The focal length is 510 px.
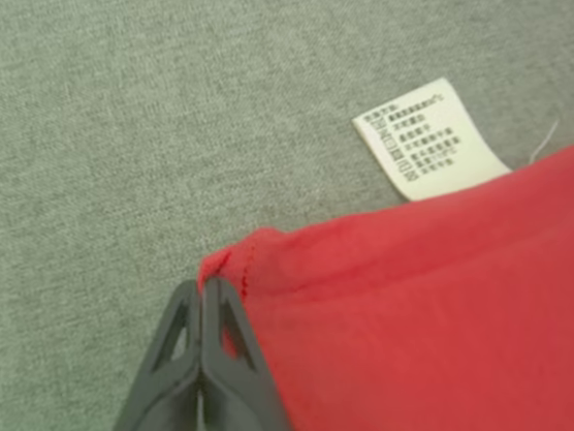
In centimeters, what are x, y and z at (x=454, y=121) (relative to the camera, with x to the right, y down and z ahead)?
(4.3, -2.4, 14.3)

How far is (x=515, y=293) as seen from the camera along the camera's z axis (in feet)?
0.39

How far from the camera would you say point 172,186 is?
124 mm

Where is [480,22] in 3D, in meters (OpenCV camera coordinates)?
(0.055, -0.055, 0.162)

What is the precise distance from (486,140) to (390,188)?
30 mm

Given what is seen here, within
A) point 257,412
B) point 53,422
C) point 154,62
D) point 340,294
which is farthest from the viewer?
point 154,62

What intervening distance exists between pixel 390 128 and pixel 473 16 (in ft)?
0.16

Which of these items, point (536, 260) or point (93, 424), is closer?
point (93, 424)

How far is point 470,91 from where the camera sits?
0.15 m

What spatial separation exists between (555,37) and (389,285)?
0.10m

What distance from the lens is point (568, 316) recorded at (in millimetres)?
118

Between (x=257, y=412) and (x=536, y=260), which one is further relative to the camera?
(x=536, y=260)

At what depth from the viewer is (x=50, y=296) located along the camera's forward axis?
10.7cm

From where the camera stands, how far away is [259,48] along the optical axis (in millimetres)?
148

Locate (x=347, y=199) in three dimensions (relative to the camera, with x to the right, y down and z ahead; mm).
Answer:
(14, -4, 128)

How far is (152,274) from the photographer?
11.3 centimetres

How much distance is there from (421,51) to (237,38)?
51mm

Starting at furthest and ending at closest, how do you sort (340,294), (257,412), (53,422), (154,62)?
(154,62) > (340,294) > (53,422) > (257,412)

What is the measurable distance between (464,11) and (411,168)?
2.33 inches

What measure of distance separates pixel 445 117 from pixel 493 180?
21 millimetres

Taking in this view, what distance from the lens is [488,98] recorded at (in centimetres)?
14.8

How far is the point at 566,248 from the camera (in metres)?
0.12
